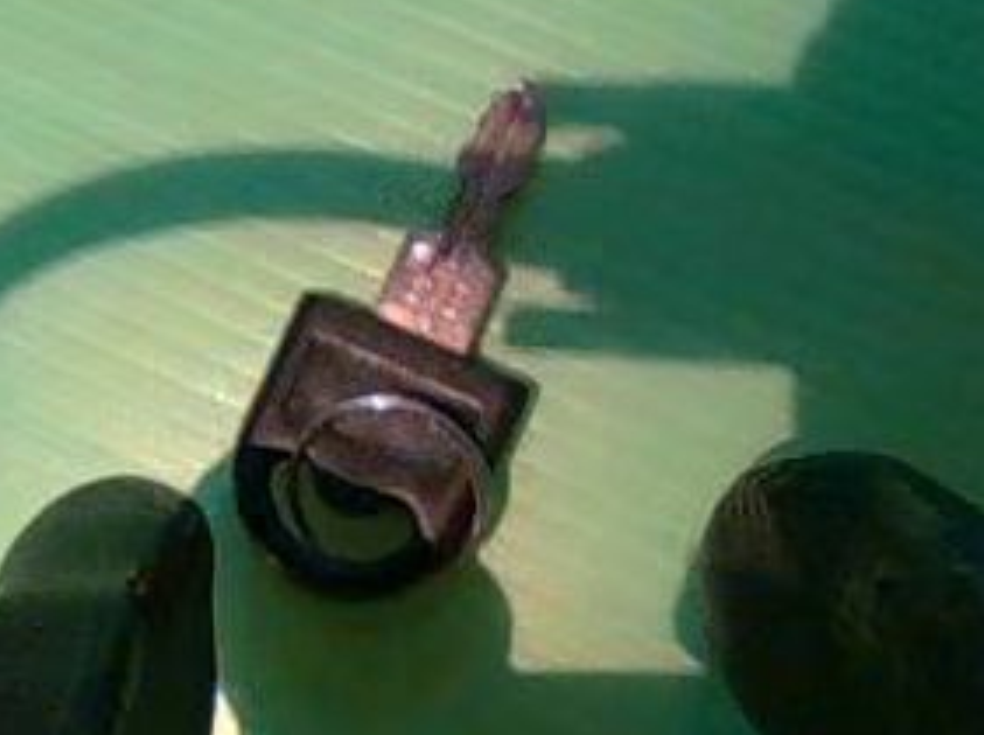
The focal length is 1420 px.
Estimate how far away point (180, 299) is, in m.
0.122
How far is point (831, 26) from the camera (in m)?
0.113
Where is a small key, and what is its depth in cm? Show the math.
Location: (383, 425)
Opposite edges: (330, 590), (493, 99)
Apparent size = sqrt((493 - 330)^2 + (590 - 99)^2) = 517 px
Physical size ≈ 4.2 cm
Depth = focal length * physical size / apparent size = 1420 * 4.2 / 517 = 11.5 cm
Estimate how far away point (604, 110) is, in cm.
11.6
